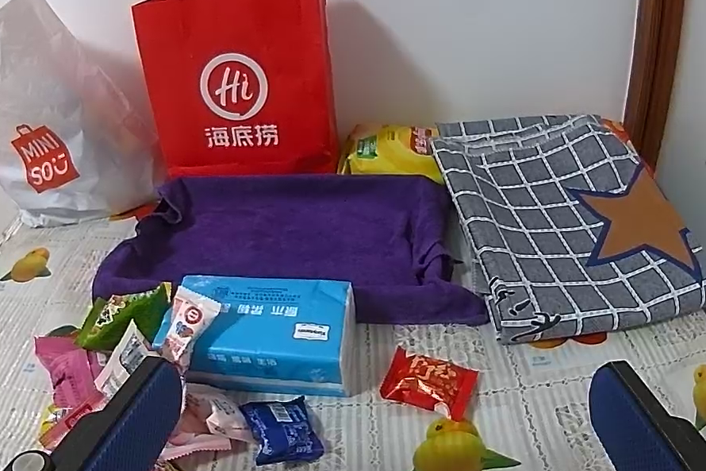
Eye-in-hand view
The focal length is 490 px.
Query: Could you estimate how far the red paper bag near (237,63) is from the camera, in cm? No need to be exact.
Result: 52 cm
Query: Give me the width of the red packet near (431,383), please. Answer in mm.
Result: 41 mm
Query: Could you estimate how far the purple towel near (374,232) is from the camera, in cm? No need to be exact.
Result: 55 cm
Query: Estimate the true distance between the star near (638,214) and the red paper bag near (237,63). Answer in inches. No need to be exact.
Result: 19 in
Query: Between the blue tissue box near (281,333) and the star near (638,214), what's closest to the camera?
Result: the blue tissue box
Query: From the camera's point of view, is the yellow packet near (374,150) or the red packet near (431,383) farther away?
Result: the yellow packet
